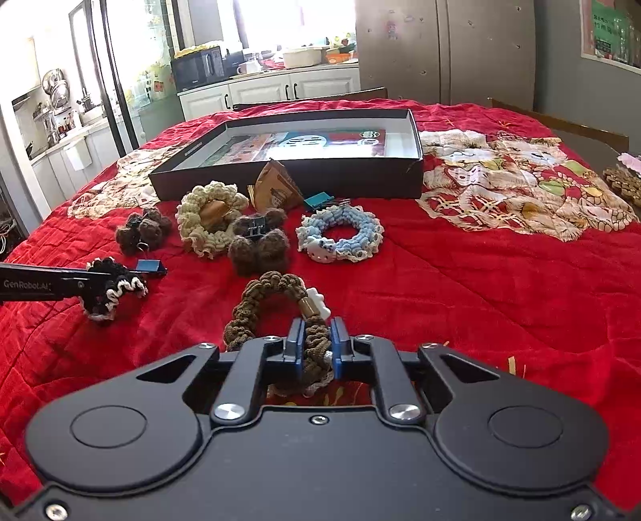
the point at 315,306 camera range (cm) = 15
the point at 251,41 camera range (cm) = 194
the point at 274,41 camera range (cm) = 191
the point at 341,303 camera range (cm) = 19
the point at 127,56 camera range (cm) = 146
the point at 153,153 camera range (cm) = 55
